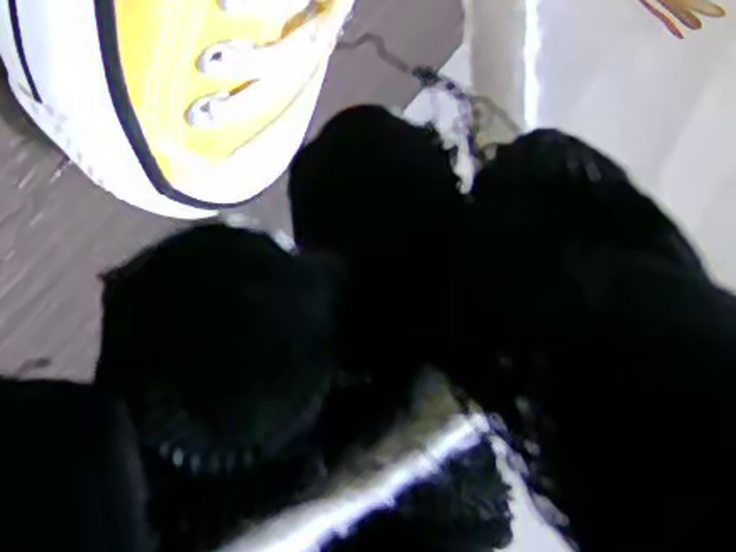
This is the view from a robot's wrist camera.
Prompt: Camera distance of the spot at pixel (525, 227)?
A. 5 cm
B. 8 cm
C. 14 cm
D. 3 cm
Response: B

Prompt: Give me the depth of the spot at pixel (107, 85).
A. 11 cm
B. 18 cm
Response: B

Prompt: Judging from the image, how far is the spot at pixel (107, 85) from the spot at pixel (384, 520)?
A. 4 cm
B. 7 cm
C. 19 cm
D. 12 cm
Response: D

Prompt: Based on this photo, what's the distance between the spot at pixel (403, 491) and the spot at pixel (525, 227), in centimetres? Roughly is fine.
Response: 3 cm

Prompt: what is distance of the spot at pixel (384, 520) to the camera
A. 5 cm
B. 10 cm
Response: B

